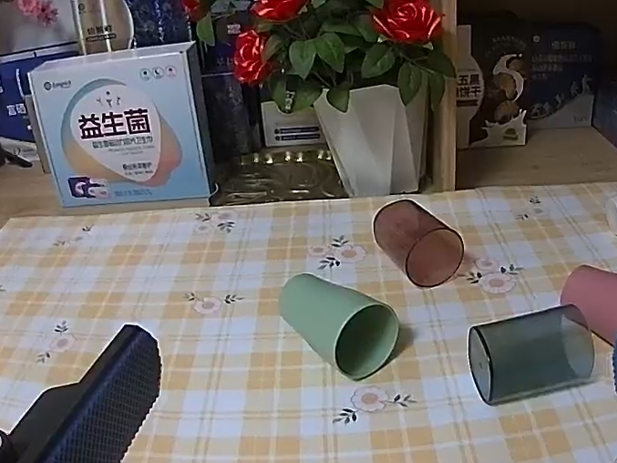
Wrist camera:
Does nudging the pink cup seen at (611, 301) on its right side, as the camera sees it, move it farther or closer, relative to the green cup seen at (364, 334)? Closer
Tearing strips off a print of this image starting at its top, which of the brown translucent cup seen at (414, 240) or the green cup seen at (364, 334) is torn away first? The brown translucent cup
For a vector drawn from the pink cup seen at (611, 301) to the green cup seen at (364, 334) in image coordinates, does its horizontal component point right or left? Left
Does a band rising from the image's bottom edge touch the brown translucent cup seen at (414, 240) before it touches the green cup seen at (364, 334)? No
